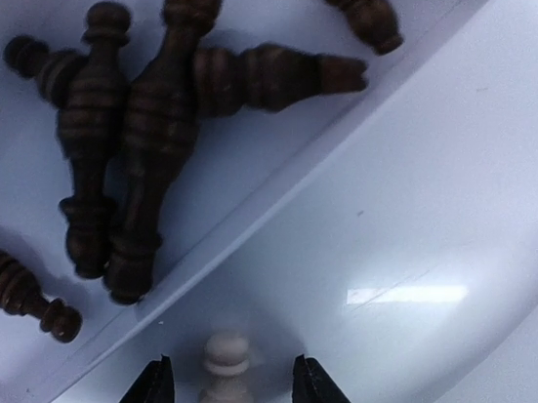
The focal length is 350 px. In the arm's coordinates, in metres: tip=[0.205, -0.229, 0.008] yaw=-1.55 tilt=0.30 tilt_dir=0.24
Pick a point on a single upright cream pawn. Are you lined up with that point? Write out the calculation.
Single upright cream pawn: at (227, 392)
Going straight down, the gripper lands at: (232, 374)
Gap right in the picture ≈ -0.001 m
Gap up in the picture ≈ -0.006 m
Picture right, in the arm's axes = (cos(yaw), sin(yaw)) = (cos(-1.55), sin(-1.55)) = (0.021, -1.000)
Picture up, in the arm's axes = (-sin(yaw), cos(yaw)) = (1.000, 0.021)
Move = gap right × picture right + gap up × picture up = -0.001 × (0.021, -1.000) + (-0.006) × (1.000, 0.021) = (-0.006, 0.001) m
Target = tip + move = (0.205, -0.229) + (-0.006, 0.001) = (0.199, -0.228) m
Distance to move = √((-0.006)² + 0.001²) = 0.006 m
Lined up (within 0.02 m)? 0.006 < 0.02, so yes
